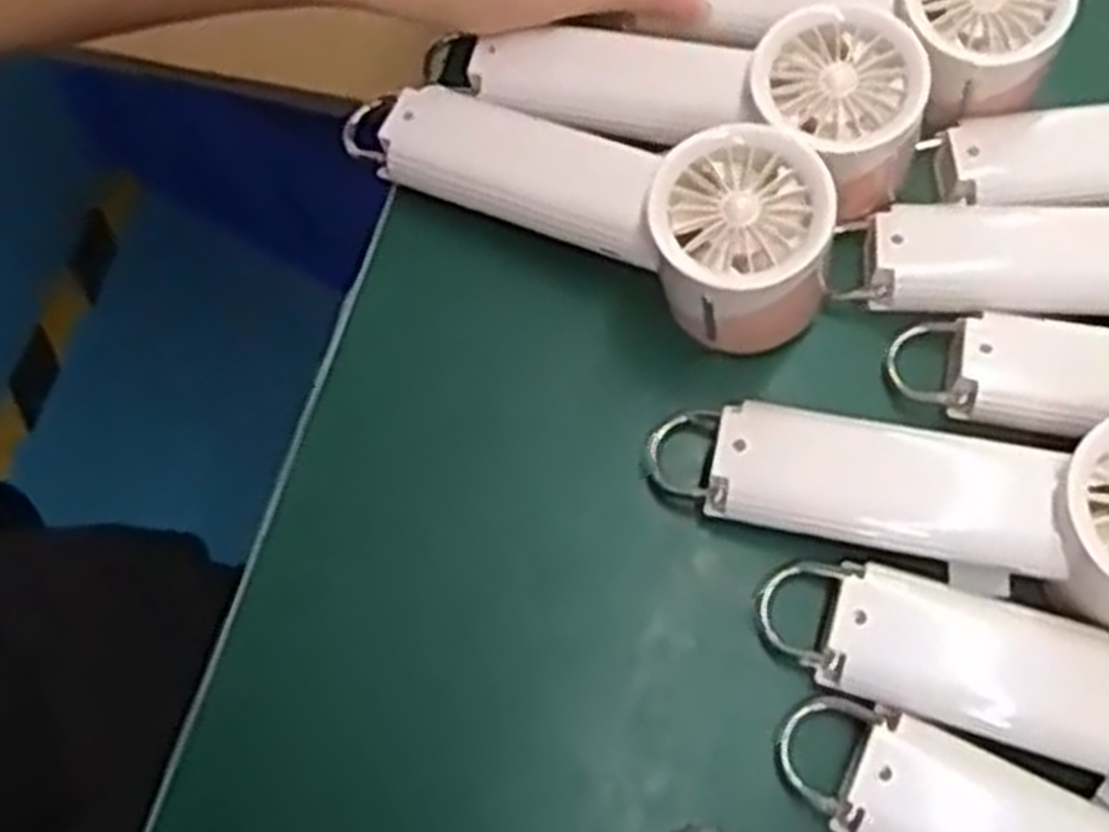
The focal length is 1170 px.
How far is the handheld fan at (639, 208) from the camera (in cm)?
43.0
